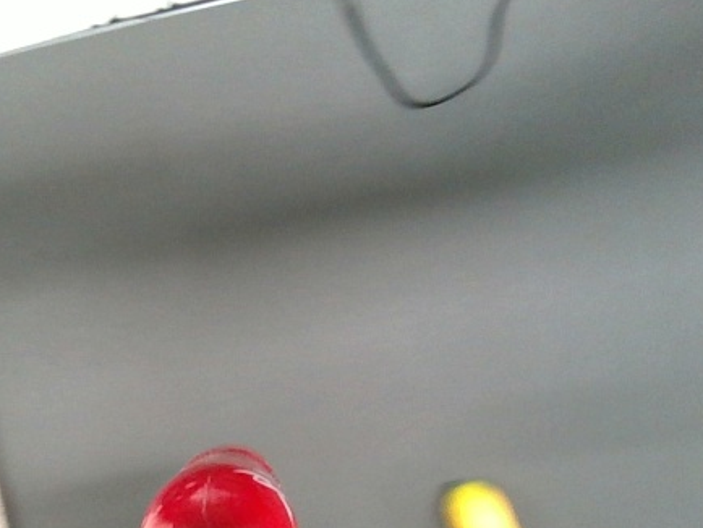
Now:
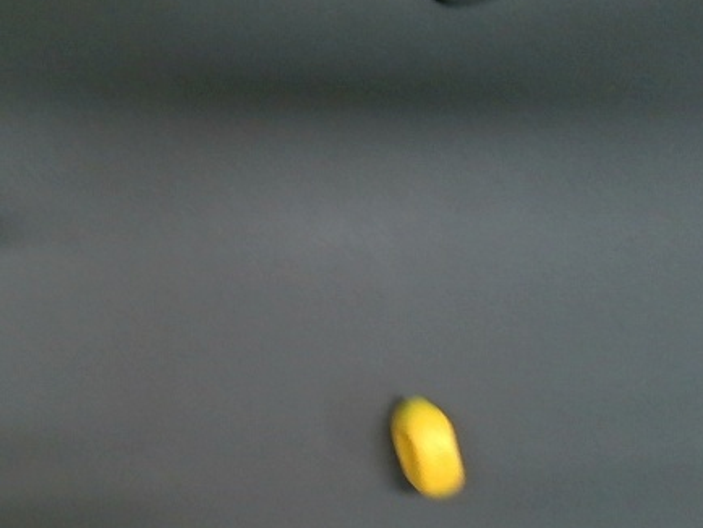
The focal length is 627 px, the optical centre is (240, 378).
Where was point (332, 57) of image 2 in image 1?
[328, 178]
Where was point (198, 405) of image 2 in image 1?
hidden
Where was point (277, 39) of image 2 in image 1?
[275, 175]
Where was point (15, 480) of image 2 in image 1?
out of view
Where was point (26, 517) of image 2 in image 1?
out of view
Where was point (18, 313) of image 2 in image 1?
[91, 457]
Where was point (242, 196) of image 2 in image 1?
[268, 320]
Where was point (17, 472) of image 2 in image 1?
out of view
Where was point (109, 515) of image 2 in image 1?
out of view
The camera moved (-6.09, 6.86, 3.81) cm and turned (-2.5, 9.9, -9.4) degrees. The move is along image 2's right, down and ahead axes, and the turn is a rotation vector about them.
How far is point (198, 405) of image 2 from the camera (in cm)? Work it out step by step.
In image 1: hidden, so can't triangulate
Estimated depth ≈ 52.6 cm
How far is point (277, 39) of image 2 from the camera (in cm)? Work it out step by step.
In image 1: (275, 175)
Lens distortion: small
Without the rotation = (275, 175) rotated by (2.5, -9.9, 9.4) degrees = (202, 144)
Parallax in y = 144 − 39 = 105 px
Pixels from centre = 144 − 378 = -234 px
Depth = (focal length × move down − pixels from centre × move ahead) ÷ parallax = (627 × 6.86 − (-234) × 3.81) ÷ 105 = (4301.22 − (-891.54)) ÷ 105 = 5192.76 ÷ 105 = 49.5 cm
